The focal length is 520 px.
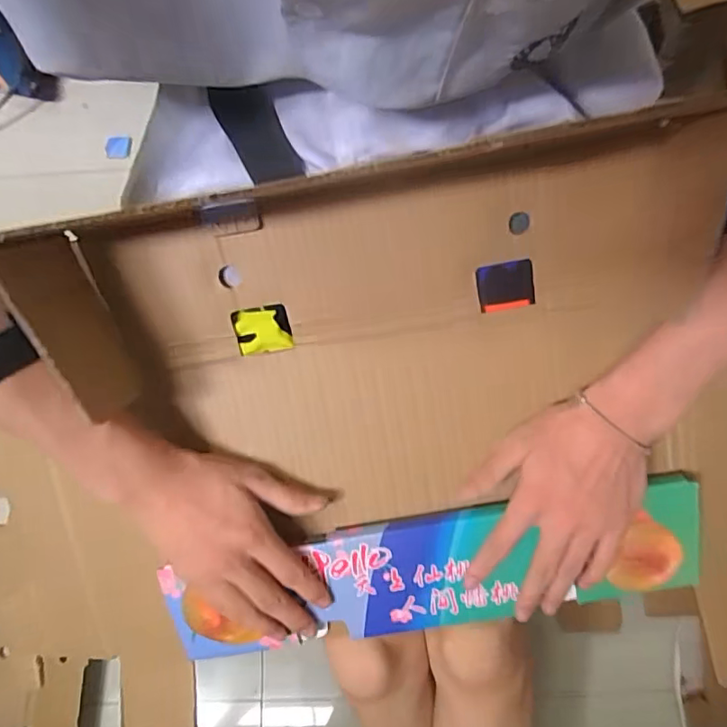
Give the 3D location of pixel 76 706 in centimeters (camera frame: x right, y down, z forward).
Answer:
(-35.5, 42.9, 61.6)

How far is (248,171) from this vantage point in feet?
1.16

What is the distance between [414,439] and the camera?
1.222 ft

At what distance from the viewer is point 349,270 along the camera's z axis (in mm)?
368

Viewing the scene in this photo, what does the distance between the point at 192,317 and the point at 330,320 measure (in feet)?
0.31

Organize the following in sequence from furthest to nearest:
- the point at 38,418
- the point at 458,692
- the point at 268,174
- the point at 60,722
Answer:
the point at 60,722 > the point at 458,692 > the point at 268,174 > the point at 38,418

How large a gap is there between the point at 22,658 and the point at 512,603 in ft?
2.18

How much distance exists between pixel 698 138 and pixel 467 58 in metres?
0.12

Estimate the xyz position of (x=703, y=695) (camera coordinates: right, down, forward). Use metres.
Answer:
(0.420, 0.411, 0.564)

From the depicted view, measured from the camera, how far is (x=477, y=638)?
376 mm

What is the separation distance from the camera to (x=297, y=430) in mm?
381

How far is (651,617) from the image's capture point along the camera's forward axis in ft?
1.92

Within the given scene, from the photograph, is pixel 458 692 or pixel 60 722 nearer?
pixel 458 692

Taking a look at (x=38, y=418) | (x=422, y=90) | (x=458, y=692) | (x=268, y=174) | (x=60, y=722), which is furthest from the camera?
(x=60, y=722)

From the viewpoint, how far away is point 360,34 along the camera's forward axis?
0.25 metres

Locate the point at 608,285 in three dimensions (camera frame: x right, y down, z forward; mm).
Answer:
(165, -49, 348)

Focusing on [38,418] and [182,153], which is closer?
[38,418]

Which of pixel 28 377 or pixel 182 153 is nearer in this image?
pixel 28 377

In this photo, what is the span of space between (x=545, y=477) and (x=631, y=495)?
60 millimetres

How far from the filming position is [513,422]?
36.3cm

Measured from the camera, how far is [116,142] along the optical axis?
911mm

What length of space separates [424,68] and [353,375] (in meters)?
0.19

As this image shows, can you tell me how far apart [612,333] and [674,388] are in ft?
0.20
